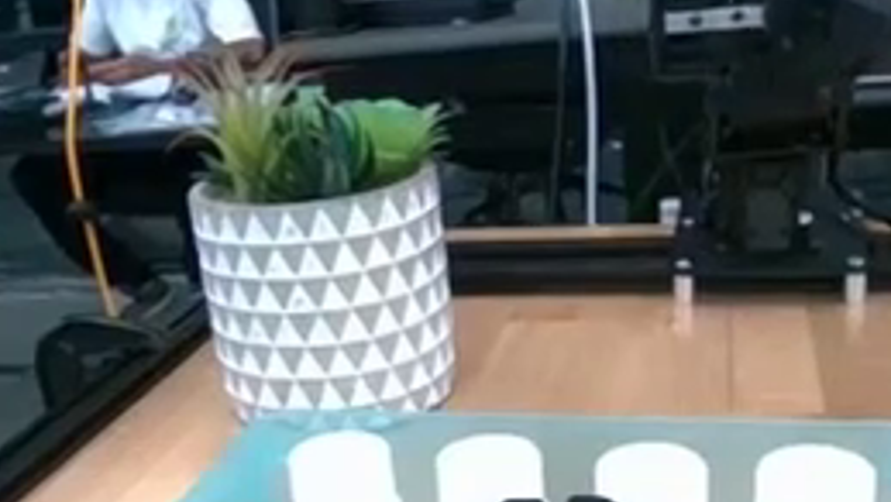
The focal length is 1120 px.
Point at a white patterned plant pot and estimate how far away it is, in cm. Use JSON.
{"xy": [325, 273], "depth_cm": 54.0}
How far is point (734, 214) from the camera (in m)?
0.718
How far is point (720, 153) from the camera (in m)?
0.703
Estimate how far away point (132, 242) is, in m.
2.164
